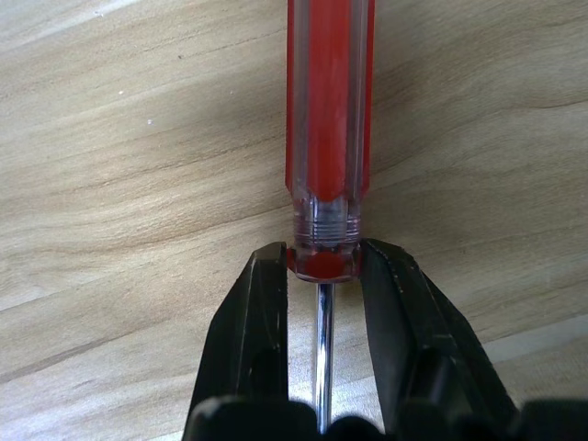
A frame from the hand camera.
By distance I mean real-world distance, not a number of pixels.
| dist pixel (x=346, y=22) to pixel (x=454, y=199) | 60 mm. |
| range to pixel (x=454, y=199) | 110 mm. |
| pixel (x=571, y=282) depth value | 108 mm. |
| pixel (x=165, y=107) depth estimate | 120 mm. |
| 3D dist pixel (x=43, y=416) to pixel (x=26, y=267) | 56 mm. |
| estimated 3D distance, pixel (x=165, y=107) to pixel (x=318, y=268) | 75 mm. |
